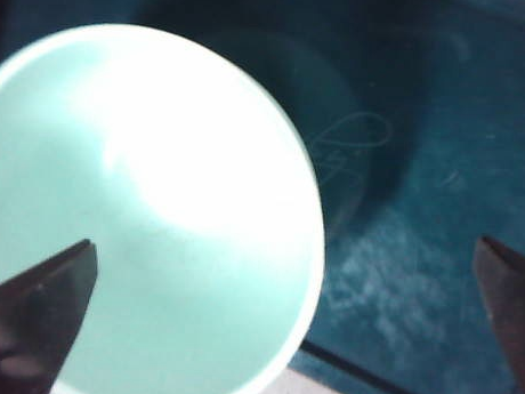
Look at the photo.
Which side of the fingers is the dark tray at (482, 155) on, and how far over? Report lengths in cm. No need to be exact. 7cm right.
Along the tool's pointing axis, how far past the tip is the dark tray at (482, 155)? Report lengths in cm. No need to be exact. Roughly 6cm.
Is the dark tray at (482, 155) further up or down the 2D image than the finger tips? Up.
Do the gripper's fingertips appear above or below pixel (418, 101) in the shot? Below.
